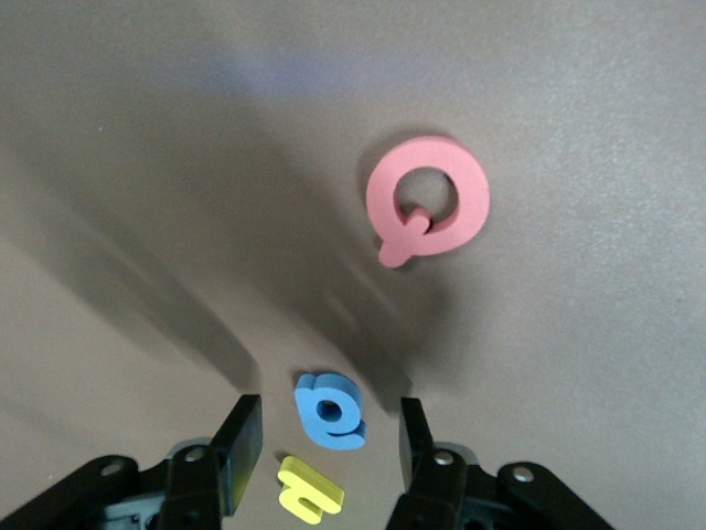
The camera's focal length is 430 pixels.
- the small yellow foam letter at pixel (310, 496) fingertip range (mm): 42
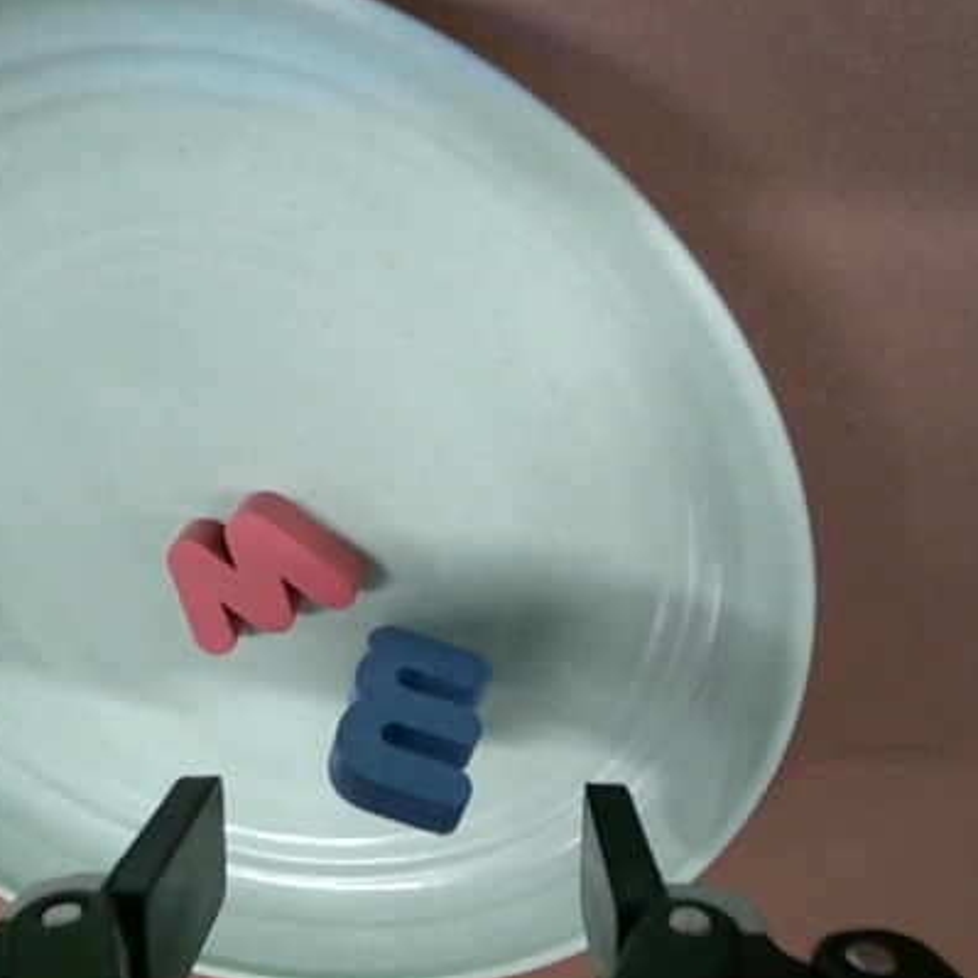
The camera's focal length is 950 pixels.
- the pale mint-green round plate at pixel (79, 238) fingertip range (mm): 116
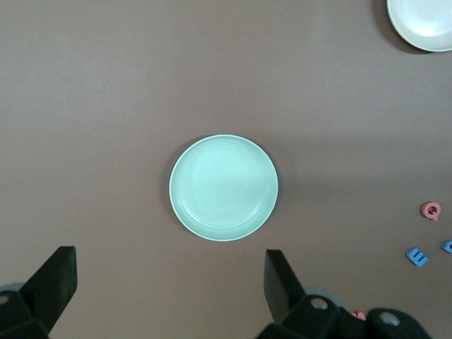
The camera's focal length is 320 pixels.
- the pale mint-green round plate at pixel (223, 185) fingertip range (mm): 448
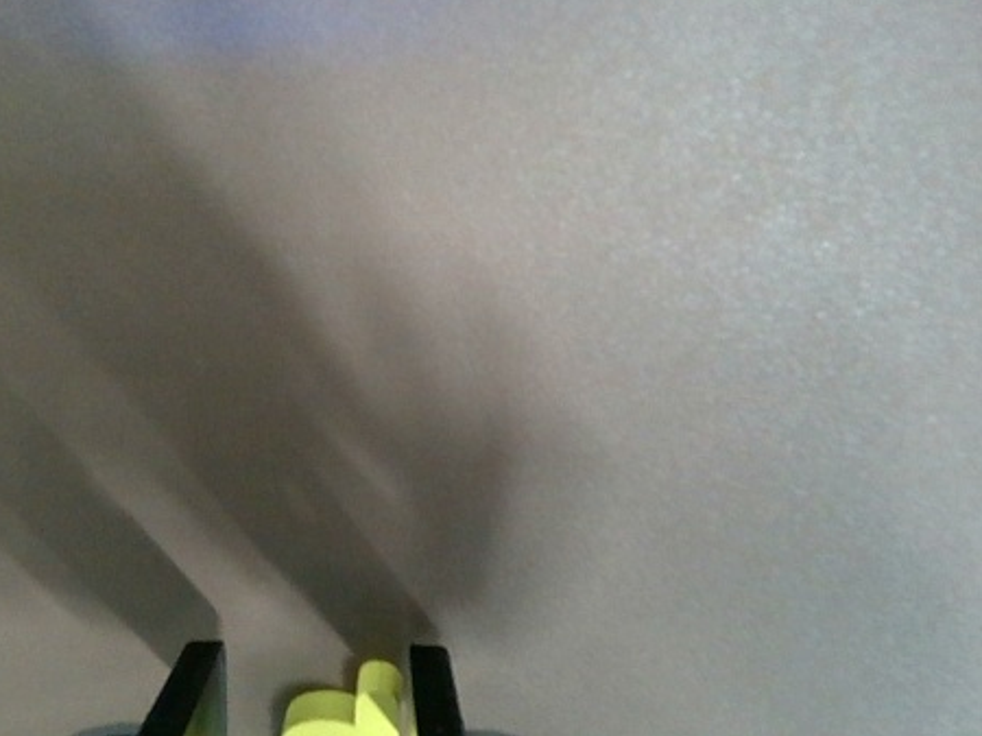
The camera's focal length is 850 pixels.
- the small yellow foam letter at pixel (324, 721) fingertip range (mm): 6
